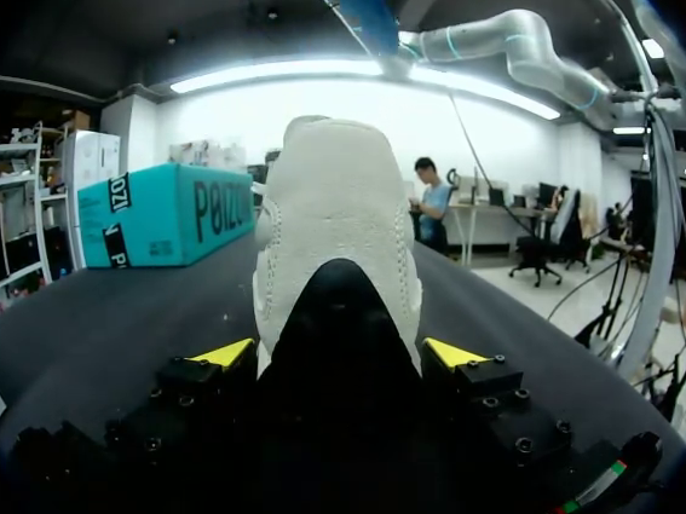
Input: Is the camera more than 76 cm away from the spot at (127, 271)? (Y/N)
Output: N
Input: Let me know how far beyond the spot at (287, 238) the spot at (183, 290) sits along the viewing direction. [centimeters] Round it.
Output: 17 cm
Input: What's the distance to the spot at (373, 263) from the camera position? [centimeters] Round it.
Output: 7 cm
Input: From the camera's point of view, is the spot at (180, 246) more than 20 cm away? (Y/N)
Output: Y
